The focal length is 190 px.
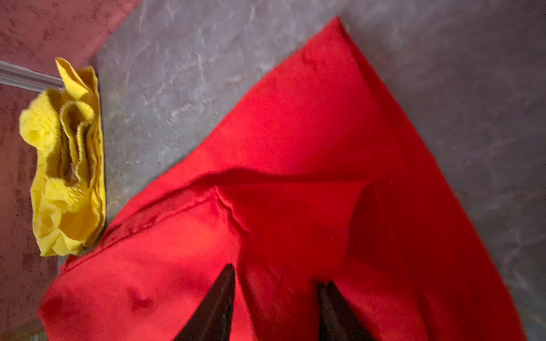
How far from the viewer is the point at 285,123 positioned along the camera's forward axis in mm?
122

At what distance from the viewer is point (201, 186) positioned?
0.152m

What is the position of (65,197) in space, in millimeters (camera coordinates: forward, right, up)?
(302, -322, -47)

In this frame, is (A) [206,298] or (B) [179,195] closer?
(A) [206,298]

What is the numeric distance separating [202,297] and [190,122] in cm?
14.8

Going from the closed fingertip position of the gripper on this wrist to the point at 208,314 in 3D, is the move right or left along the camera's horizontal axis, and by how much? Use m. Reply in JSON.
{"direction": "left", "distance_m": 0.019}

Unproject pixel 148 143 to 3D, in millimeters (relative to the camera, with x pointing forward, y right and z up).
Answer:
(240, -151, 27)

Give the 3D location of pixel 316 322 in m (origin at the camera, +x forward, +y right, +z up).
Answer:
(0.078, 0.019, -0.060)

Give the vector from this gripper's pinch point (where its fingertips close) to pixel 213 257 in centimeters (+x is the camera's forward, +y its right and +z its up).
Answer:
(5.5, -4.2, -1.6)

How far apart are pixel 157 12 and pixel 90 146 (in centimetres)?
22.9

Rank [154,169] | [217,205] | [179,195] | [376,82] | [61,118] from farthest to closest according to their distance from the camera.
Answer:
[61,118] → [154,169] → [179,195] → [217,205] → [376,82]

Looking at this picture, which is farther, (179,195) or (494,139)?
(179,195)

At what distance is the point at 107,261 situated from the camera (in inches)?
7.66

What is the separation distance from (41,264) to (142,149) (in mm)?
544

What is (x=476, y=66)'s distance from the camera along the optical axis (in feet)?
0.277

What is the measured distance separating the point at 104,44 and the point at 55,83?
33.4 centimetres

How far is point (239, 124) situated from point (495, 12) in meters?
0.136

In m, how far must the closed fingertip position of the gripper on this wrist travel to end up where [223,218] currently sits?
0.053

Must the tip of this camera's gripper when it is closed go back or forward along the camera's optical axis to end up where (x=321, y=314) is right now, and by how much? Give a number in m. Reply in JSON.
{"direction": "back", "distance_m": 0.018}

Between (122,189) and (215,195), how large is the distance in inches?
8.88

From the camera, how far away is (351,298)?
93 millimetres

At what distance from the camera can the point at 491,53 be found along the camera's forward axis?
8.2cm

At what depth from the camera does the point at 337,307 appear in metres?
0.066

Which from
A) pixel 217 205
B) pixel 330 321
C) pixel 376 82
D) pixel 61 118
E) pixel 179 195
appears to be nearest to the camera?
pixel 330 321

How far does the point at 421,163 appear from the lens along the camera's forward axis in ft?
0.298

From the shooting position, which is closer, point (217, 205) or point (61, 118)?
point (217, 205)

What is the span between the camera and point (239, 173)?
0.139 meters
